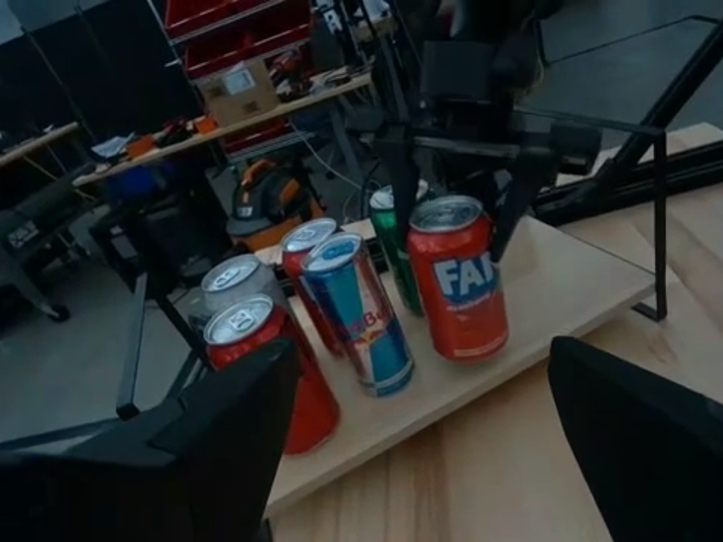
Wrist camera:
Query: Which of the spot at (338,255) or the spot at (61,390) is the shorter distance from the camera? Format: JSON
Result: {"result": "spot at (338,255)"}
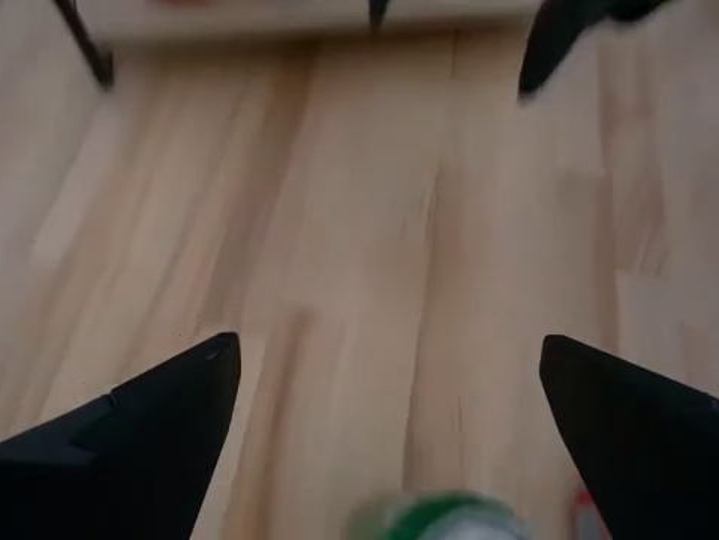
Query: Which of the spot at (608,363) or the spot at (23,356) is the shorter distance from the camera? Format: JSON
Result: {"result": "spot at (608,363)"}
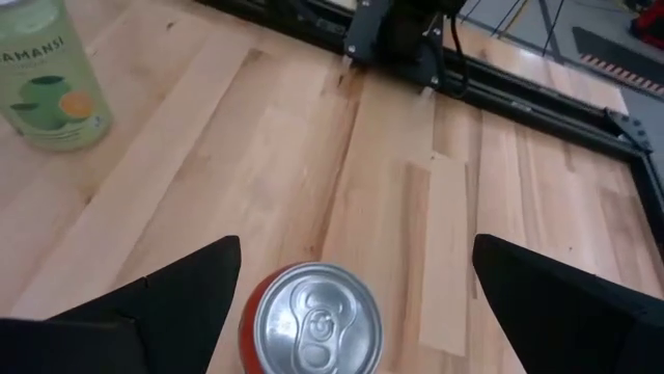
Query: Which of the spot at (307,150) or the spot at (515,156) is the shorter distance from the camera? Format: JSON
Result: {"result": "spot at (307,150)"}
